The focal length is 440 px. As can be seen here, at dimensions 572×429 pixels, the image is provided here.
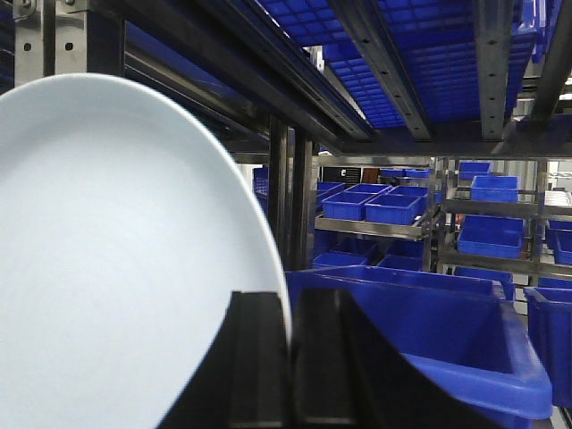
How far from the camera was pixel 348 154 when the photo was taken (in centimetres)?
109.3

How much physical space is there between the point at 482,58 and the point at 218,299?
562 mm

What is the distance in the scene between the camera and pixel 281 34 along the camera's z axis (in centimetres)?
59.8

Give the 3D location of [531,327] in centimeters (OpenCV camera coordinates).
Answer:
(42.2, 21.9, 77.0)

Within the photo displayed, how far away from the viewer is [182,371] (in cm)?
14.7

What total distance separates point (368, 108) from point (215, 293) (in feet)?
2.726

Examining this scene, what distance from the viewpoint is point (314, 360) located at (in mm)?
86

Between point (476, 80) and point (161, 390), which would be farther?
point (476, 80)

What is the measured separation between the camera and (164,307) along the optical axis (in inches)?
5.91

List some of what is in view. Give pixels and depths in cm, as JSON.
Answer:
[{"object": "plate", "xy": [116, 251], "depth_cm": 15.6}]

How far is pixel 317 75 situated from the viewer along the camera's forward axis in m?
0.723

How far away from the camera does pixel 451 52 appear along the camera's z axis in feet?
2.138

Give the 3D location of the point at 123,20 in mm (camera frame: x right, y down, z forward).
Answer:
(-166, -186, 460)

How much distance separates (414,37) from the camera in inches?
24.24

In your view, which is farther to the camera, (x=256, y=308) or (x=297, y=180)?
(x=297, y=180)

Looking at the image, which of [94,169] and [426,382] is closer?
[426,382]

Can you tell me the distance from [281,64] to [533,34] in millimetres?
331
